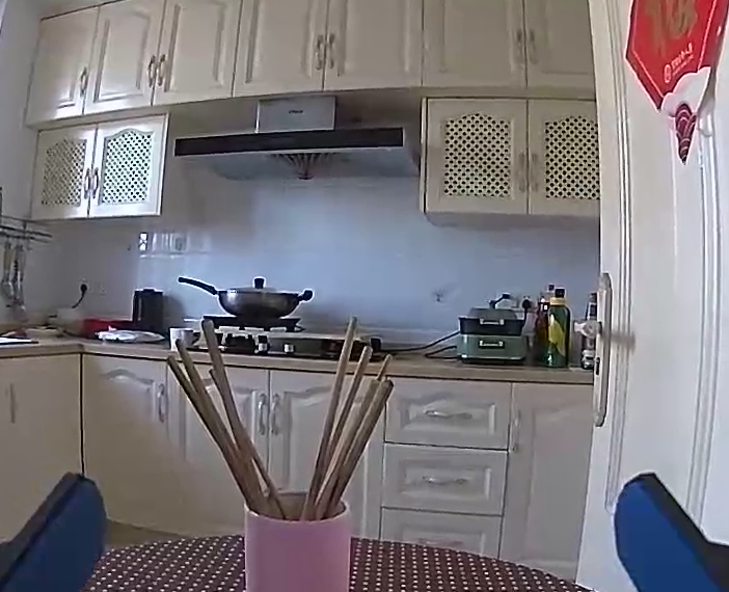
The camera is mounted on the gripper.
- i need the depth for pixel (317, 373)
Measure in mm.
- approx. 2117 millimeters
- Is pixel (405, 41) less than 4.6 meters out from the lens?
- yes
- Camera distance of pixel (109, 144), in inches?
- approx. 103.6 inches
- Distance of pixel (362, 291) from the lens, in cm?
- approx. 262.3 centimeters
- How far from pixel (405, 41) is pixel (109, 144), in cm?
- approx. 135.5 centimeters
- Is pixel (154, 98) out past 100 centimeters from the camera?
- yes
